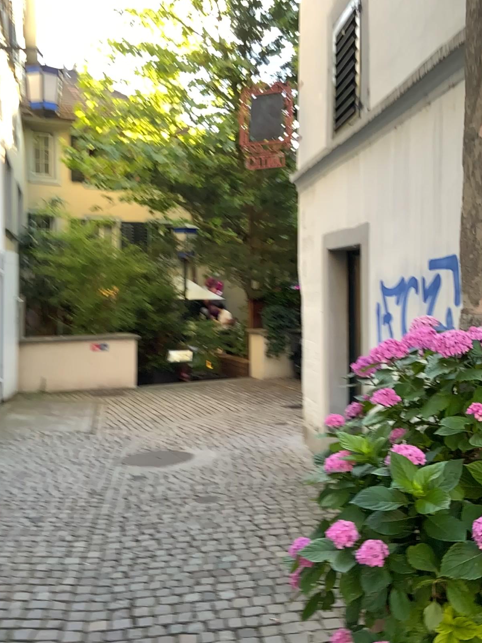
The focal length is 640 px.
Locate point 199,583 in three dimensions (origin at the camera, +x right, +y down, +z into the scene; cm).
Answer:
(-21, 129, 324)

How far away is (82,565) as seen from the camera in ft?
11.4

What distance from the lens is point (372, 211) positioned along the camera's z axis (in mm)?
4644

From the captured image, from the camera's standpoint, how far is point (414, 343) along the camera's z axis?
1878 mm

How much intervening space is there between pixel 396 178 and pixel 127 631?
299 centimetres

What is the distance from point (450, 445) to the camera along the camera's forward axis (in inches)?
68.3

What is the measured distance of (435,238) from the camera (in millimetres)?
3471

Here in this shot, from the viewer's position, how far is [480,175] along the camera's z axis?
229 cm

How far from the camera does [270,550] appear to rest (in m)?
3.65

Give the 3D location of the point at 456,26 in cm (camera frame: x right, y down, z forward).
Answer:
(106, -145, 307)

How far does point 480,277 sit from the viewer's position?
90.8 inches

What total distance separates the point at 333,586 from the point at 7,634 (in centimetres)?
164

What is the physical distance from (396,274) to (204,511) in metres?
2.03

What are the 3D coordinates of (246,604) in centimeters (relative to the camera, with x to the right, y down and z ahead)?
(3, 129, 299)

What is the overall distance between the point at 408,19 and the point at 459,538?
3285mm

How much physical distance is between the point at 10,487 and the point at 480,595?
4035 millimetres

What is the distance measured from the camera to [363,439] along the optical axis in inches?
76.9

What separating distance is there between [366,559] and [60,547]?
249cm
